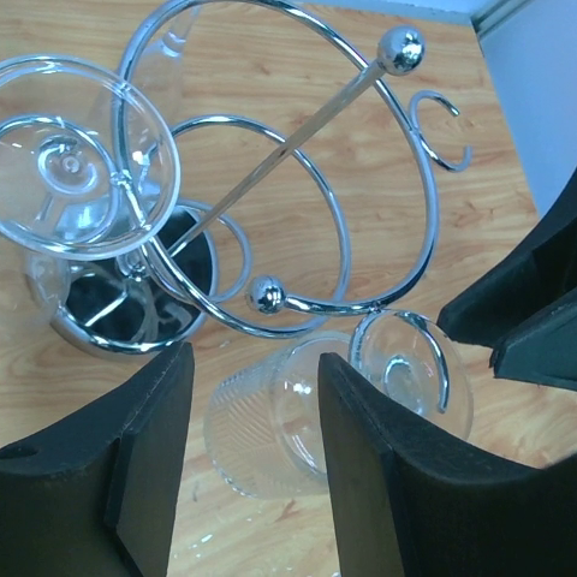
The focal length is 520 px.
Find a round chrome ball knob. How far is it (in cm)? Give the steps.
Location: (400, 47)
Edges: (378, 51), (424, 51)
Size in pixels = 424 − 378 = 46 px
Real size ≈ 1.3 cm
Distance from the camera = focal length × real size / size in pixels = 520 × 1.3 / 46 = 14.7 cm
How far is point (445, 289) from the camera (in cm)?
58.7
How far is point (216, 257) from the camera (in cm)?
45.0
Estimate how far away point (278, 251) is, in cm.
48.8
